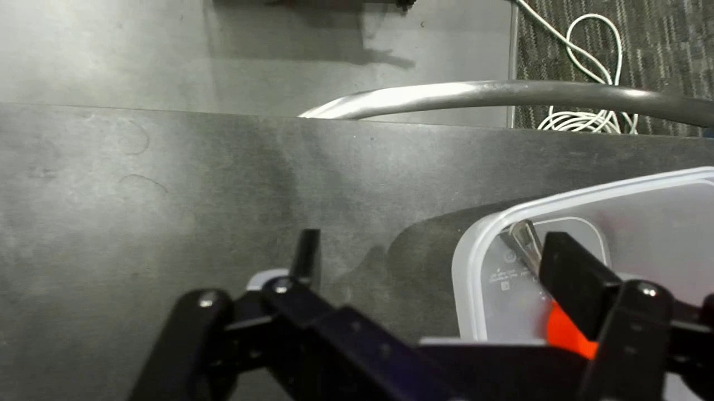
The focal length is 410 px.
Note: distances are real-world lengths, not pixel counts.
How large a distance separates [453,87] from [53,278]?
0.339 m

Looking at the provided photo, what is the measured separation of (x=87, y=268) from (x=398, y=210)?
20.7 cm

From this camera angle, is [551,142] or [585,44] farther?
[585,44]

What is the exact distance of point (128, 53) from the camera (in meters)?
1.064

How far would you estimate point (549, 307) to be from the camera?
306 mm

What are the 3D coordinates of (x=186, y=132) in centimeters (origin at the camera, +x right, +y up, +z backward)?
(-11.2, 4.5, -26.7)

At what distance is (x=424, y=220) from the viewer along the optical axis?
0.956ft

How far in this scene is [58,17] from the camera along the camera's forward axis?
1.036 meters

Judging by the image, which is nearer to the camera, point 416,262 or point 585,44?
point 416,262

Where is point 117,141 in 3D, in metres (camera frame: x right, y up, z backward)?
(-0.154, 0.038, -0.262)

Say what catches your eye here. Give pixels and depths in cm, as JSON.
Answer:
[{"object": "dark grey bench", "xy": [195, 223], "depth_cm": 27.0}]

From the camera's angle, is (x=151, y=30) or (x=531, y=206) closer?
(x=531, y=206)

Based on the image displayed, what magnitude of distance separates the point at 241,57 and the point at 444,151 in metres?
0.960

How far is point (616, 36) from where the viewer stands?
125.4 centimetres

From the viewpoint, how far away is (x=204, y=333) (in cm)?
9.3

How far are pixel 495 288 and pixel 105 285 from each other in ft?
0.871

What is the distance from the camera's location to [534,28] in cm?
120.5

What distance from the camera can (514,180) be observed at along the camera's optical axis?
0.982ft
